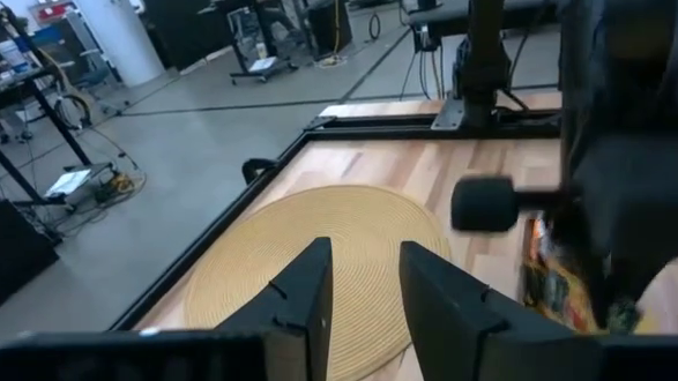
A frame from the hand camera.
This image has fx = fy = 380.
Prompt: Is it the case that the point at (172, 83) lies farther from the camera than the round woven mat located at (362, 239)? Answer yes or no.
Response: yes

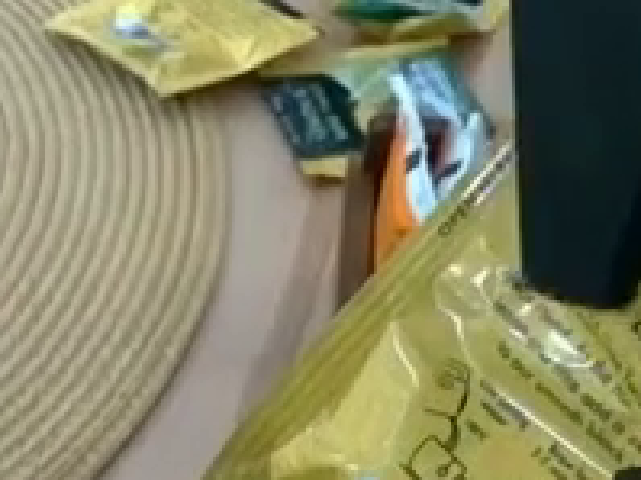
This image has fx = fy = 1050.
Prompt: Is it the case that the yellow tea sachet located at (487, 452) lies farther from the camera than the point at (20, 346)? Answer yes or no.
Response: no

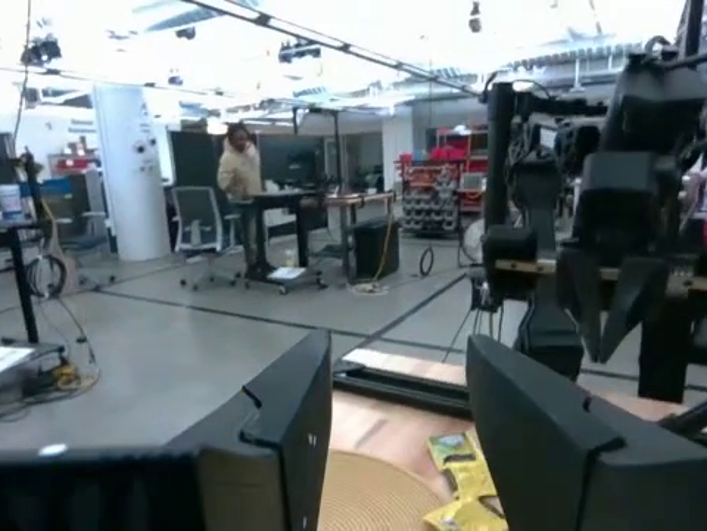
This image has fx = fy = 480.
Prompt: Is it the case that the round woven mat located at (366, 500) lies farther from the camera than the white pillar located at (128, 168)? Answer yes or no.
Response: no

